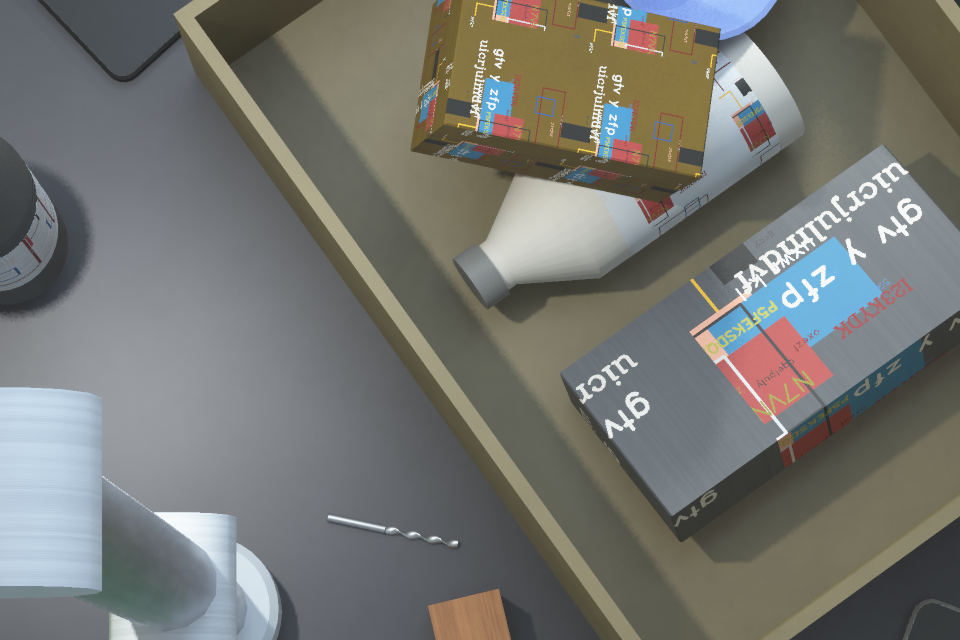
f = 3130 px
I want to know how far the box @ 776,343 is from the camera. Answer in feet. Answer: Around 4.9 ft.
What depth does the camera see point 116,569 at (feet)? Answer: Around 3.5 ft.
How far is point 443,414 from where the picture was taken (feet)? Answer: Around 5.0 ft.
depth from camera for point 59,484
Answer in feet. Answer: Around 3.0 ft.
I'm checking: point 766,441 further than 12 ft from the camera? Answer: No.
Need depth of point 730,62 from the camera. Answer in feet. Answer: Around 4.9 ft.
